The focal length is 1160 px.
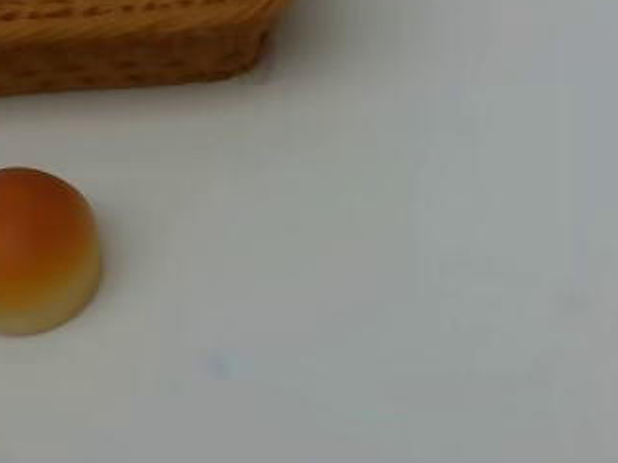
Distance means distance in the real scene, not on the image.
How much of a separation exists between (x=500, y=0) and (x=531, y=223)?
137mm

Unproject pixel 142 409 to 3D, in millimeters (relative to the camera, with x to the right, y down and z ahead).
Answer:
(-62, 66, 433)

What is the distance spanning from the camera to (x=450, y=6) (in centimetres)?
55.6

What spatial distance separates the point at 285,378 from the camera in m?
0.43

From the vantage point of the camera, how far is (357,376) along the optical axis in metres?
0.43

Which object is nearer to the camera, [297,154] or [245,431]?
[245,431]

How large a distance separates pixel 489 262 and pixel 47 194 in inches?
6.82

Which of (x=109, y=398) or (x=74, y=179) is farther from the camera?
(x=74, y=179)

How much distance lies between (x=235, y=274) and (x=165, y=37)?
10.9 centimetres

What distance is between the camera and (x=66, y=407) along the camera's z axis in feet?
1.43

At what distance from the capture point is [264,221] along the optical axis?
1.587 feet

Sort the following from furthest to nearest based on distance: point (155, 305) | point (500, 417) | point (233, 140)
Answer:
point (233, 140)
point (155, 305)
point (500, 417)

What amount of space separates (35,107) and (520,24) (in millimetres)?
229

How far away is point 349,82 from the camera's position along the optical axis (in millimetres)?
531

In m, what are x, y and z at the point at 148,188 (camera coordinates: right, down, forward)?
(-0.070, -0.018, 0.503)

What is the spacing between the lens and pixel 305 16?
0.56m

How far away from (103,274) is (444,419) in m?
0.15

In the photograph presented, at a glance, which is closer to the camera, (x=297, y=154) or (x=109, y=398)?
(x=109, y=398)

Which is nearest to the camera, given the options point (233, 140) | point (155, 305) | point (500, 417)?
point (500, 417)

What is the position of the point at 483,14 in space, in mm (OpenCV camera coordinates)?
(82, -102, 549)

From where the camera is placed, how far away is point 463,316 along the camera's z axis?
0.44m

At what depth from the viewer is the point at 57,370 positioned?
1.471 feet

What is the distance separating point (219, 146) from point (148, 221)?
0.165 feet
